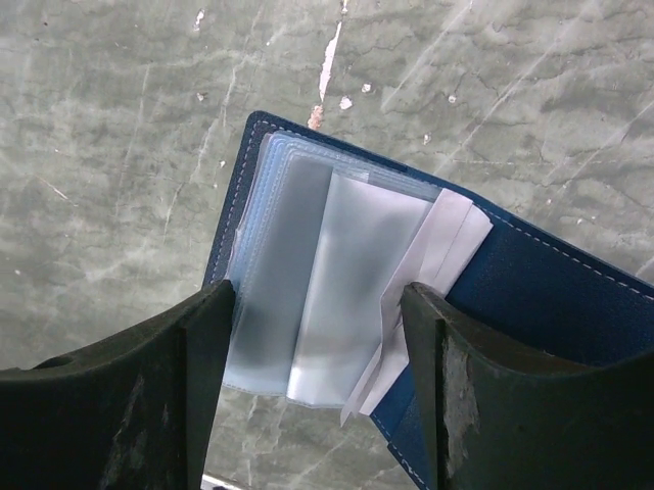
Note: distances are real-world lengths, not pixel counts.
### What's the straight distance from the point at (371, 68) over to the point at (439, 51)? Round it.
approximately 2 cm

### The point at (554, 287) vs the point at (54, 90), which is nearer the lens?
the point at (554, 287)

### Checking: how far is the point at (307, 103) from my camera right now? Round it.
approximately 14 cm

